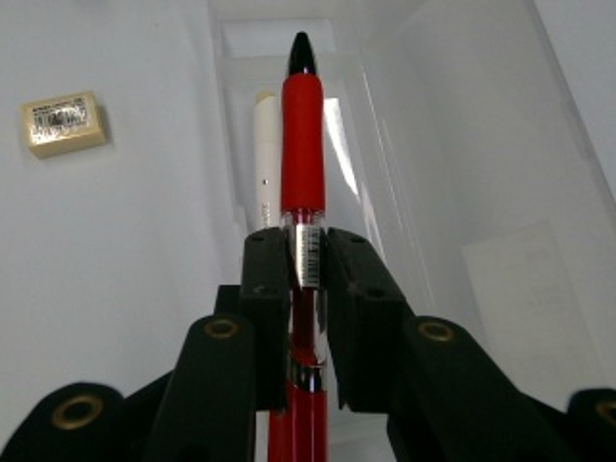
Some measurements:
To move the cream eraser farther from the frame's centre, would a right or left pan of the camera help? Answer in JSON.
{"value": "right"}
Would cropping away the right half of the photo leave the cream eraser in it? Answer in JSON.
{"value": "yes"}
